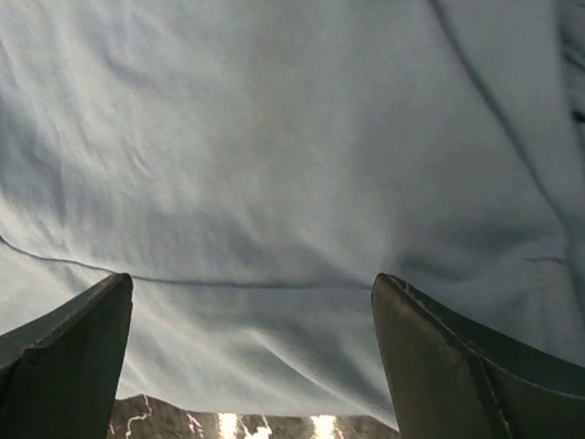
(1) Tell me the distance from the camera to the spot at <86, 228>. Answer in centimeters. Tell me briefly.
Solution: Close to 19.5 cm.
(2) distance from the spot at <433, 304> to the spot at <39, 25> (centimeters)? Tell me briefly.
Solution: Around 17.2 cm, point to point.
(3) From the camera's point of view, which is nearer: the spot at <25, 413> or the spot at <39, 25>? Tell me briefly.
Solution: The spot at <25, 413> is closest.
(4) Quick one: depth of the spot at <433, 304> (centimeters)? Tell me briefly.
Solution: I'd estimate 11.9 cm.
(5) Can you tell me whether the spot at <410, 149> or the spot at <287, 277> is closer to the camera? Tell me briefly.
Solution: Pretty sure it's the spot at <410, 149>.
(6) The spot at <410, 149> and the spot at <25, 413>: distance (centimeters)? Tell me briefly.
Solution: Just about 10.8 cm.
